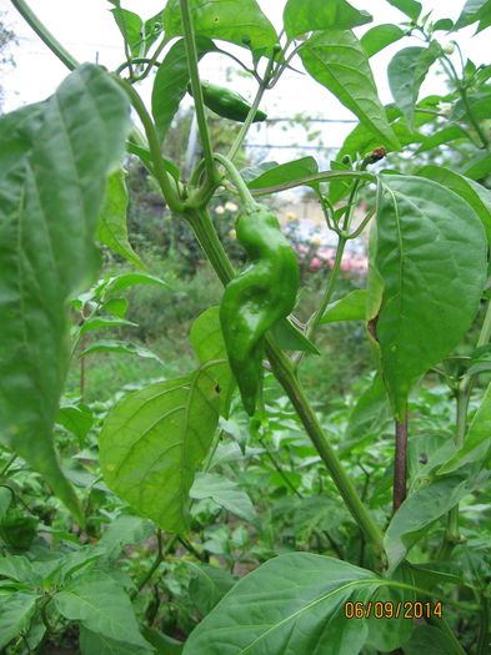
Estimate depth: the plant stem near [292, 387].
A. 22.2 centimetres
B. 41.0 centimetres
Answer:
B. 41.0 centimetres
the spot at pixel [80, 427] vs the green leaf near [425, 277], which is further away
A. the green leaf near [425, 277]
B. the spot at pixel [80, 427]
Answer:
B. the spot at pixel [80, 427]
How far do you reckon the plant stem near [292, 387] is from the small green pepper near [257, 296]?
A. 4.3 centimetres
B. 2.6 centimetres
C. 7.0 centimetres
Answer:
C. 7.0 centimetres
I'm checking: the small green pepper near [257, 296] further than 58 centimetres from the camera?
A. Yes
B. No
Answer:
B. No
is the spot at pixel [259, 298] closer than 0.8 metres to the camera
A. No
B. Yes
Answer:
B. Yes
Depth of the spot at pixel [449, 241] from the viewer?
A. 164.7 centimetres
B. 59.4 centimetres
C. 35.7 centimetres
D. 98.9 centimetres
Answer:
C. 35.7 centimetres
